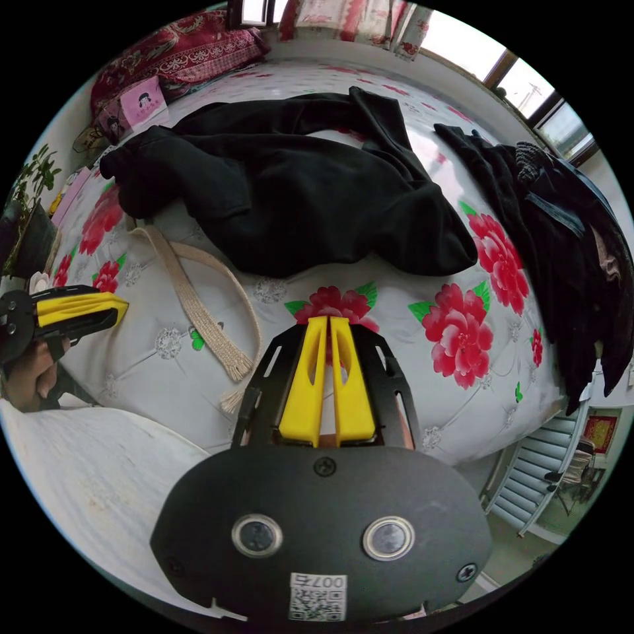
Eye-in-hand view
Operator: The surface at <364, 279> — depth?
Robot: 203 millimetres
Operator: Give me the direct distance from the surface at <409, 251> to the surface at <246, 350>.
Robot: 198 millimetres
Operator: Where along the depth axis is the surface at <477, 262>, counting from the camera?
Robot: 229 millimetres
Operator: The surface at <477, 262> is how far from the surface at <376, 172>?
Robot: 224 millimetres
